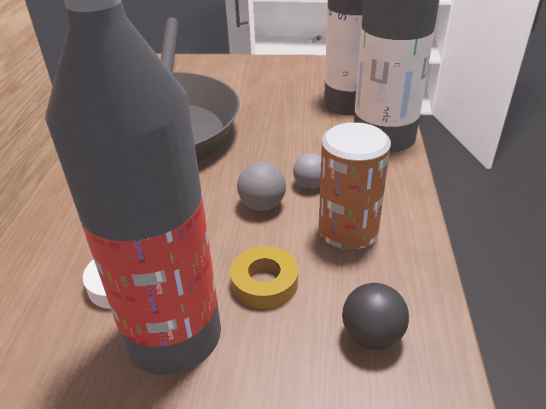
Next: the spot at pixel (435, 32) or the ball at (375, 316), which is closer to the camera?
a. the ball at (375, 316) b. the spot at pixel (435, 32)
a

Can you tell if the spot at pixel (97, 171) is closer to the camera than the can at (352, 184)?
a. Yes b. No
a

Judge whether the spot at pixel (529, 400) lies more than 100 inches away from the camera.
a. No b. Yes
a

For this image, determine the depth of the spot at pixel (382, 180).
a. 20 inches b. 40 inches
a

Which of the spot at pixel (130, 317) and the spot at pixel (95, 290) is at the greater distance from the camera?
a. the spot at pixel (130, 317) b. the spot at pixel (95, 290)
b

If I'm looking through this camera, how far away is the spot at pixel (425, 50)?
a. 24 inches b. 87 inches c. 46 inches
a

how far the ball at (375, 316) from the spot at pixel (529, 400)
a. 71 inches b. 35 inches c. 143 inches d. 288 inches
b

